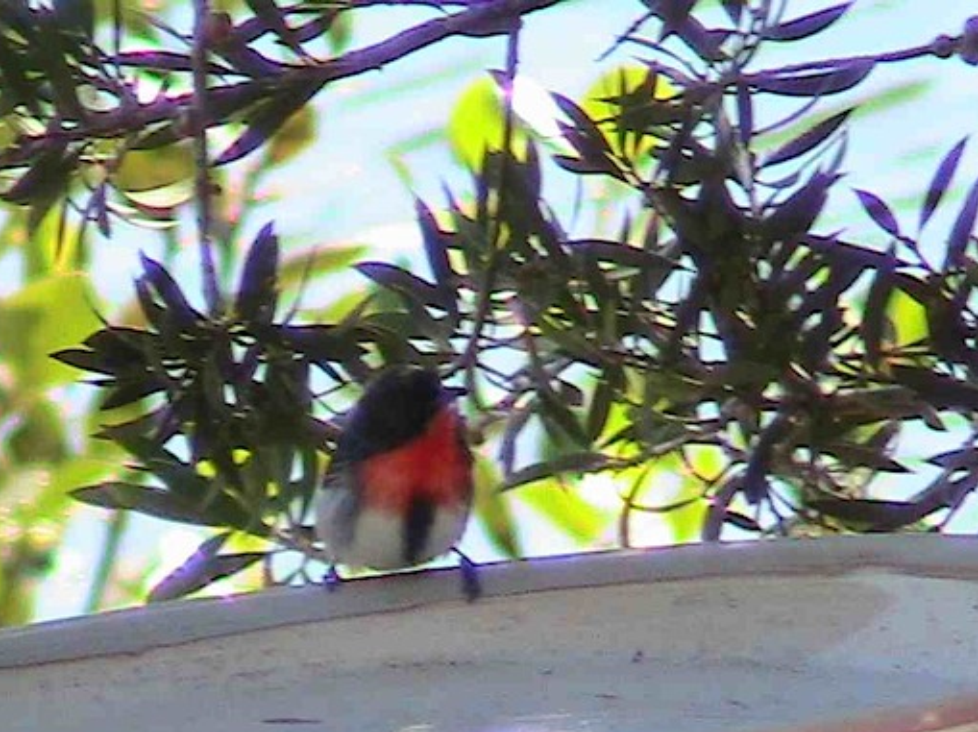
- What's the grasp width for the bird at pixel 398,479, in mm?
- Around 48 mm across.
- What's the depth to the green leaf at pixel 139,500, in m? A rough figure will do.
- 0.97 m, roughly.
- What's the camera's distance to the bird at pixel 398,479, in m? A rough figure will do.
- 1.05 m.
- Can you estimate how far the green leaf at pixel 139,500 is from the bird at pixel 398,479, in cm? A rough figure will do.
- Approximately 12 cm.
